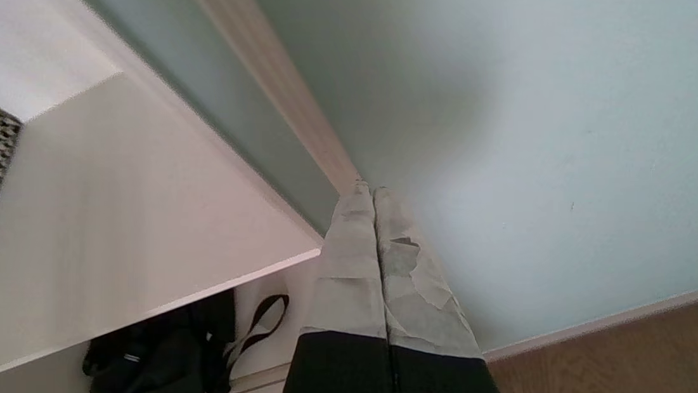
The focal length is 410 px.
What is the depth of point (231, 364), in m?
0.93
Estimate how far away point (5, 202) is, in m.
0.72
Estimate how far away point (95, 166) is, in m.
0.67
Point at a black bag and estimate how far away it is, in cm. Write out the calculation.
Location: (168, 355)
Endpoints: (90, 392), (281, 322)
Size in pixels = √((281 − 90)² + (392 − 322)²) = 203 px
Physical size ≈ 46.1 cm
Distance = focal length × physical size ÷ size in pixels = 410 × 46.1 ÷ 203 = 93.1 cm
